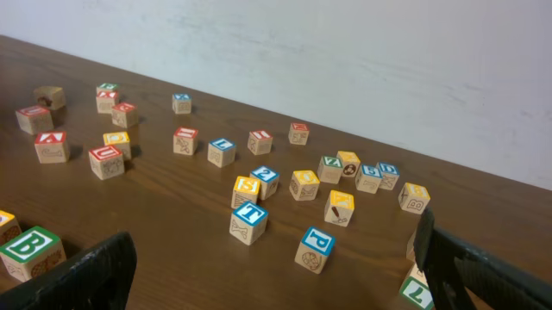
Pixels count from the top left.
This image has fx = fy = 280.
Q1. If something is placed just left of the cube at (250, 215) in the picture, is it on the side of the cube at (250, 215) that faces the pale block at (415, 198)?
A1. no

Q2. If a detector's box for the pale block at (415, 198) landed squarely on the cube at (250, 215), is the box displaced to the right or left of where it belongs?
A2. left

